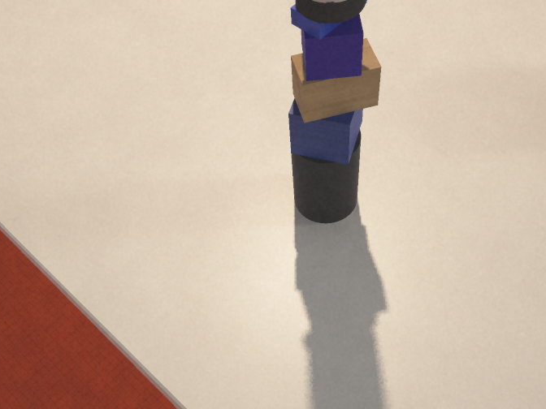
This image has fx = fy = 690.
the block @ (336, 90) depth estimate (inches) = 18
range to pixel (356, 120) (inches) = 19
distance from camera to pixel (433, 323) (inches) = 20
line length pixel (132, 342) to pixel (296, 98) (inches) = 9
